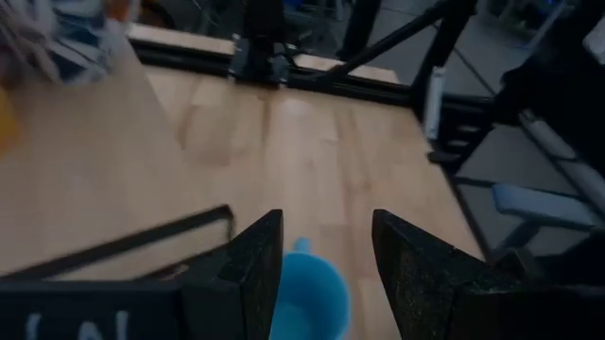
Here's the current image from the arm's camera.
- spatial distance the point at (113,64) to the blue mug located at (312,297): 0.338 metres.
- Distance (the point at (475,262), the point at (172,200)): 0.210 metres.
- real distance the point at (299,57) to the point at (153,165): 0.622 metres.
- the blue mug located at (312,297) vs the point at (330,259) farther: The point at (330,259).
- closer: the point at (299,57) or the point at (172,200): The point at (172,200).
